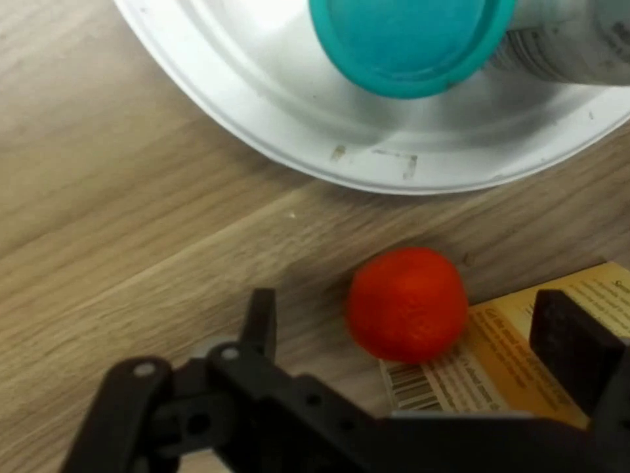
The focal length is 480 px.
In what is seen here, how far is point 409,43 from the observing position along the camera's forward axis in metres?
0.121

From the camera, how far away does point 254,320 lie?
13.3 centimetres

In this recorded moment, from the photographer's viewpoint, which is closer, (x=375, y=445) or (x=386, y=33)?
(x=375, y=445)

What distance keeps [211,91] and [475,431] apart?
0.119 meters

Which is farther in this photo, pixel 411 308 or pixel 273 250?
pixel 273 250

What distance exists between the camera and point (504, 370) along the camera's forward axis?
0.559 ft

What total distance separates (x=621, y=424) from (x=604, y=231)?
0.472 ft

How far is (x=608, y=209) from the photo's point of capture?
7.96 inches

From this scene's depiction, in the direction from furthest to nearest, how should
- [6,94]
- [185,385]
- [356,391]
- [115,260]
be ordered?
1. [356,391]
2. [115,260]
3. [6,94]
4. [185,385]

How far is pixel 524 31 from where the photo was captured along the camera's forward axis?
0.129 meters

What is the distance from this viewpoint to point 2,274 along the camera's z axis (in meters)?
0.184

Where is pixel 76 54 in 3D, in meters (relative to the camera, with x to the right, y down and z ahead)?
(-0.079, -0.060, 0.160)

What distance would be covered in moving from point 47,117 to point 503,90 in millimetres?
157

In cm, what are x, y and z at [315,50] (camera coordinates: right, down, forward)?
(0.0, -6.3, 16.4)

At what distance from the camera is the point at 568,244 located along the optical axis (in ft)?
0.677

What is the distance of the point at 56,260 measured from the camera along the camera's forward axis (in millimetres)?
185

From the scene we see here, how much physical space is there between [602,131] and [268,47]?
0.391 ft

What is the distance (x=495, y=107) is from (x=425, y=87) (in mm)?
59

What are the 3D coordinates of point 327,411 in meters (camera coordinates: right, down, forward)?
(0.002, 0.032, 0.088)

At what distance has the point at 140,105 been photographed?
168 mm

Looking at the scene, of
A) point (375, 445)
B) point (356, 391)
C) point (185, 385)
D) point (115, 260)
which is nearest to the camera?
point (375, 445)

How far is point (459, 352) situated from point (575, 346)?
5.5 cm

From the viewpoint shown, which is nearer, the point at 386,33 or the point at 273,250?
the point at 386,33
